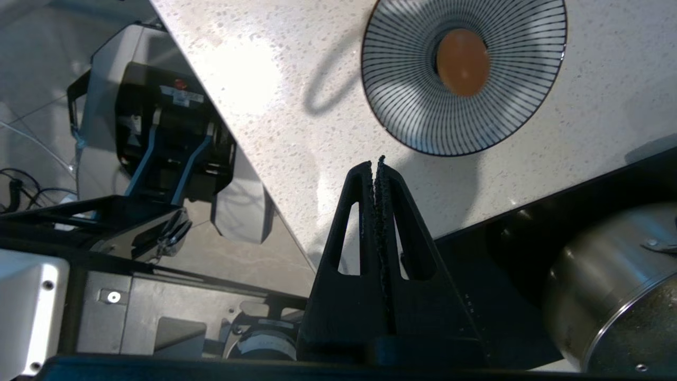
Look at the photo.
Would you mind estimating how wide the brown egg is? 4.5 centimeters
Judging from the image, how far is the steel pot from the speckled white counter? 39.2 centimeters
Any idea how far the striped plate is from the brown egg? 5.7 centimeters
